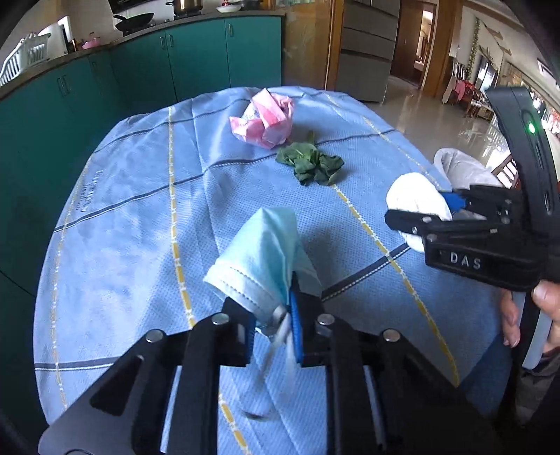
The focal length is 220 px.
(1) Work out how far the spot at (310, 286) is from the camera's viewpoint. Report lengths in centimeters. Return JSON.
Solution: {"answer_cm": 11.2}
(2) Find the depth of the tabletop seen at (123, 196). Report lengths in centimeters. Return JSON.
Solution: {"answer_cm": 20.2}
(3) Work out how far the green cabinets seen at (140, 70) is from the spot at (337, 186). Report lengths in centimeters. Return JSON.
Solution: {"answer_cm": 163.9}
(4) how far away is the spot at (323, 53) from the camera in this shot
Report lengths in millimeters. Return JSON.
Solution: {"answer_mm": 904}
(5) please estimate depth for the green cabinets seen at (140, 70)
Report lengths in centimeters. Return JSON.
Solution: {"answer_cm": 100.0}
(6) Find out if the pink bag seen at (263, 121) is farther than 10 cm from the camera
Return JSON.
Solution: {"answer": true}
